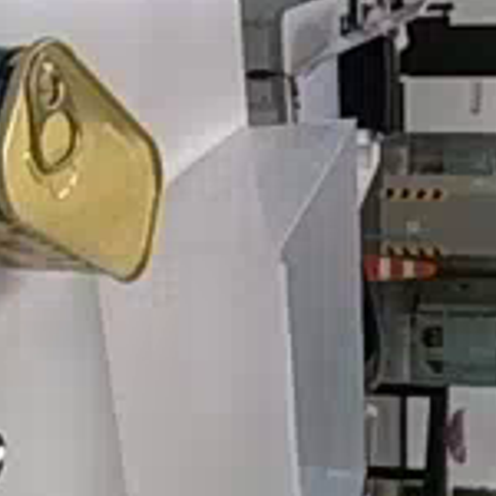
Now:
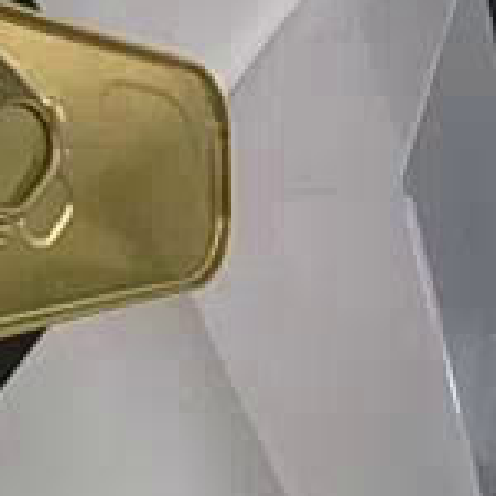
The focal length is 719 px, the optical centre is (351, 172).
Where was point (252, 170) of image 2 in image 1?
[170, 238]
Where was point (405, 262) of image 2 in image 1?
[268, 313]
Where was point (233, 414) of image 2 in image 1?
[106, 444]
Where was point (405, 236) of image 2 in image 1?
[271, 293]
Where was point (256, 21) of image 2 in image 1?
[180, 151]
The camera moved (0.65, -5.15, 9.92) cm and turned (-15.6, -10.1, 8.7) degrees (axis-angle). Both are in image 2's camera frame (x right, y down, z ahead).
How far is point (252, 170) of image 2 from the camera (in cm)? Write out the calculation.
Match in image 1: (170, 238)
Lens distortion: small
With the camera's turn undone = (170, 238) rotated by (15.6, 10.1, -8.7) degrees = (297, 59)
Parallax in y = 59 - 170 = -111 px
Pixels from centre = 59 - 172 = -113 px
Depth = (focal length * move down - pixels from centre * move ahead) / parallax = (719 * (-5.15) - (-113) * 9.92) / (-111) = (-3702.85 - (-1120.96)) / (-111) = -2581.89 / (-111) = 23.3 cm
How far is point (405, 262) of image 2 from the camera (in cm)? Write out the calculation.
Match in image 1: (268, 313)
Lens distortion: small
With the camera's turn undone = (268, 313) rotated by (15.6, 10.1, -8.7) degrees = (403, 117)
Parallax in y = 117 - 262 = -145 px
Pixels from centre = 117 - 172 = -55 px
Depth = (focal length * move down - pixels from centre * move ahead) / parallax = (719 * (-5.15) - (-55) * 9.92) / (-145) = (-3702.85 - (-545.6)) / (-145) = -3157.25 / (-145) = 21.8 cm
